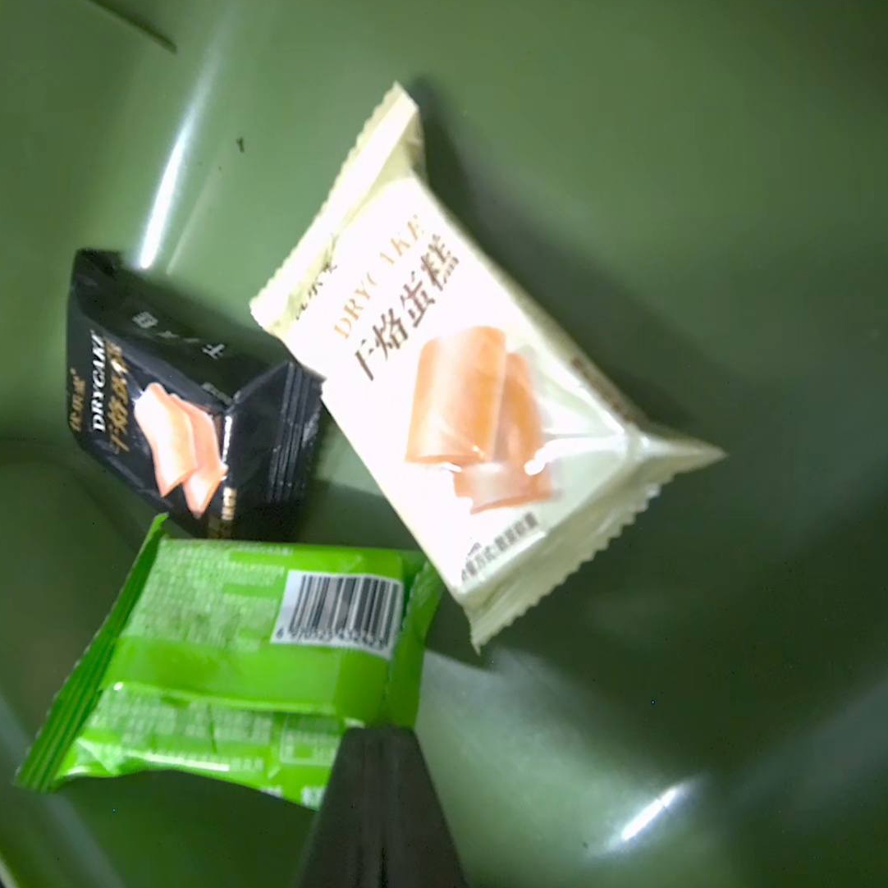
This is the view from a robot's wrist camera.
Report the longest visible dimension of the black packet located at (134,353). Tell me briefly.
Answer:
About 7.1 centimeters.
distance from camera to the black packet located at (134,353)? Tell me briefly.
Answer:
Depth: 13.1 centimeters.
